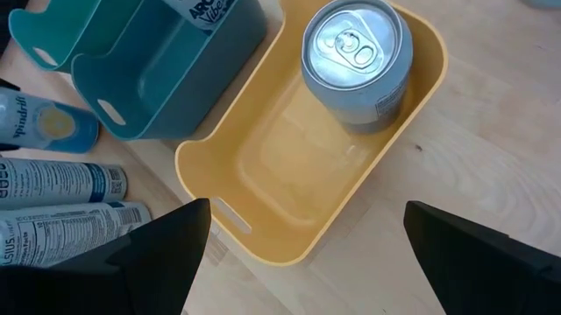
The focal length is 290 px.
To bring the tool in line with the silver-and-blue soda can at pixel [46, 125], nudge it left.
The planar move that aligns the end effector with the silver can at pixel [357, 45] is 1.2 inches to the right and 2.4 inches up.
The sideways correction needed to align the end effector with the orange tray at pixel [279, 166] is 0.5 inches to the left.
The z-distance from the camera to the orange tray is 11.6 inches.
For the fingertips to be even with the silver can at pixel [357, 45], the arm must advance 2.8 inches.
